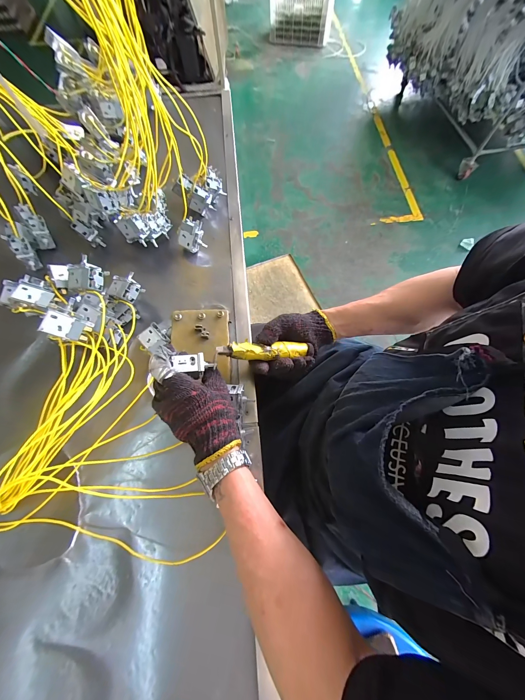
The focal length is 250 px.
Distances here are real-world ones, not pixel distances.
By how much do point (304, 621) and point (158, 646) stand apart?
22.0 cm

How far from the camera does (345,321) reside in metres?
0.396

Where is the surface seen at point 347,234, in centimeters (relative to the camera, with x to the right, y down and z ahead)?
(47.5, -64.8, 139.4)

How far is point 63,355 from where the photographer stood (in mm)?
362

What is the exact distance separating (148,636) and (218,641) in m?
0.084

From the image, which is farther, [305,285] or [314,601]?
[305,285]

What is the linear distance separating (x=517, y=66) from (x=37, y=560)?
224.0 cm

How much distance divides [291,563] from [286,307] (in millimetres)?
1147

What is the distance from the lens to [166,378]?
0.291 metres

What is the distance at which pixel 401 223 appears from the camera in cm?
139.0

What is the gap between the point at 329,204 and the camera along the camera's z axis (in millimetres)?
1404

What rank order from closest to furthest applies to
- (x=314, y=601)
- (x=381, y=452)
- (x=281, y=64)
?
(x=381, y=452) → (x=314, y=601) → (x=281, y=64)

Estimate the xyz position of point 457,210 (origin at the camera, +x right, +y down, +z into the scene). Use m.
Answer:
(1.096, -0.782, 1.395)

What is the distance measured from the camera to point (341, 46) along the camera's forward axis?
1.666 meters

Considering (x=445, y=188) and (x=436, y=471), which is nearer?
(x=436, y=471)

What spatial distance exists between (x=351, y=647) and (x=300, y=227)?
5.147 feet

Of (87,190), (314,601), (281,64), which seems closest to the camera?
(314,601)

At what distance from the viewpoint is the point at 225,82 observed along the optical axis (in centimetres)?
164.7

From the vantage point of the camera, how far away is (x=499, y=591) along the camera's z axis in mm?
131

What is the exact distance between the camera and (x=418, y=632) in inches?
6.61

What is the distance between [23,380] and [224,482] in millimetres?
410

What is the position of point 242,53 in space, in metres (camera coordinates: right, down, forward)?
(-0.146, -2.211, 1.851)

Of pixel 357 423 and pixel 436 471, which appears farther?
pixel 357 423
